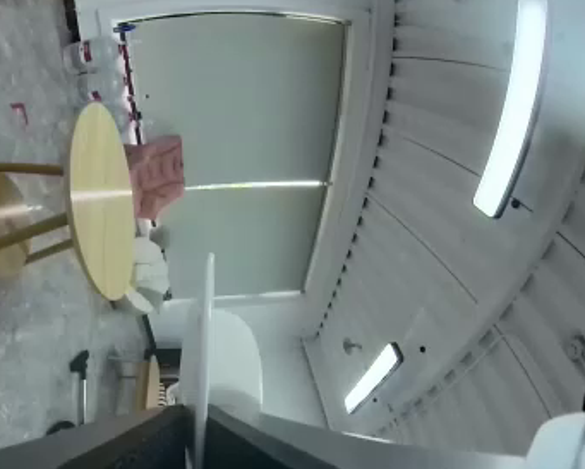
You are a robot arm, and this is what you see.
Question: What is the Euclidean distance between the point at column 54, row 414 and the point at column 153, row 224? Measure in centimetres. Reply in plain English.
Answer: 228 cm

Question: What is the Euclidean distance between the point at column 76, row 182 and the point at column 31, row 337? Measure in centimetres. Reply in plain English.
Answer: 114 cm

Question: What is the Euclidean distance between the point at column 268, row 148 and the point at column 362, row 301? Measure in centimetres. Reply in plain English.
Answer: 207 cm

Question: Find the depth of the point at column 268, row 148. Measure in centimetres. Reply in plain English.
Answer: It's 281 cm away.

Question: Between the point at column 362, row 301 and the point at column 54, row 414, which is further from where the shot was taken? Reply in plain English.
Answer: The point at column 362, row 301, I'd say.

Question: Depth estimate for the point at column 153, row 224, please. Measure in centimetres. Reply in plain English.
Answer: It's roughly 272 cm from the lens.

